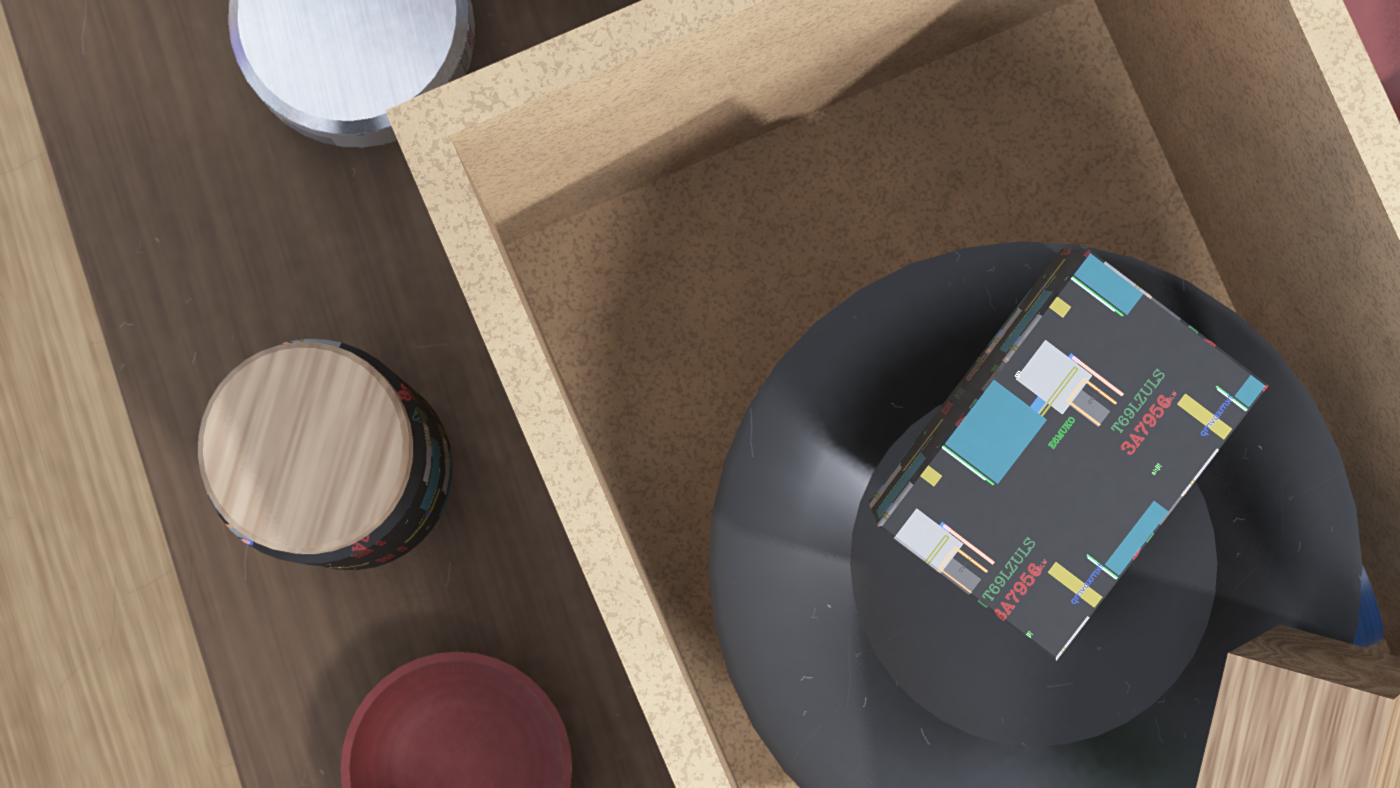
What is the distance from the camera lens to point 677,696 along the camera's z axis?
73.8 cm

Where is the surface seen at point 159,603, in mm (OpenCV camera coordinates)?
(-375, 145, 1857)

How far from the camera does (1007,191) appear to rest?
0.969 m

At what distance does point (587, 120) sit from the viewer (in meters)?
0.813

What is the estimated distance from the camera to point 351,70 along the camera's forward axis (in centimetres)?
94.0

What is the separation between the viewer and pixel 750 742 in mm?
952

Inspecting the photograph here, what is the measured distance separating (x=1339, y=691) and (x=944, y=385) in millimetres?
176

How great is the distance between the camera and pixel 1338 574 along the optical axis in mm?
829

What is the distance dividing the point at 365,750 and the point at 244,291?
17.2cm

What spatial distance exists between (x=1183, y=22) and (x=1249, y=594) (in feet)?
0.613

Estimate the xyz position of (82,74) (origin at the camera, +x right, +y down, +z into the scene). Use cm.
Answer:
(-22.5, -11.7, 97.6)

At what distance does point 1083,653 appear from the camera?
0.859 metres

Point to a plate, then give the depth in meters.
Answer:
(929, 657), 0.870 meters

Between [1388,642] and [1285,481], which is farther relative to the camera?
[1388,642]

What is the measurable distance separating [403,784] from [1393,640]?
0.354m

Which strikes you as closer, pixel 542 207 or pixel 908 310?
pixel 908 310

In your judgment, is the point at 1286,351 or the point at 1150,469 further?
the point at 1286,351

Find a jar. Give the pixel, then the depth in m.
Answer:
(324, 456), 0.838 m

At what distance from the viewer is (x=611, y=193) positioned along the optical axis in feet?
3.138
